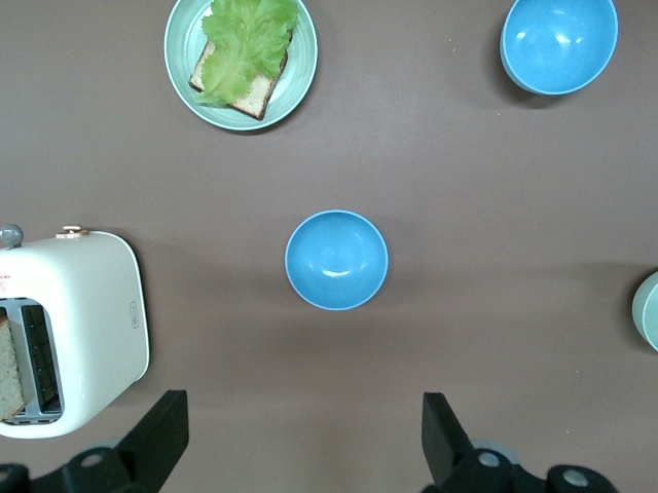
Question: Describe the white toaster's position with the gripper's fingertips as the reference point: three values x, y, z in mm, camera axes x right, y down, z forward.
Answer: (-272, -11, 266)

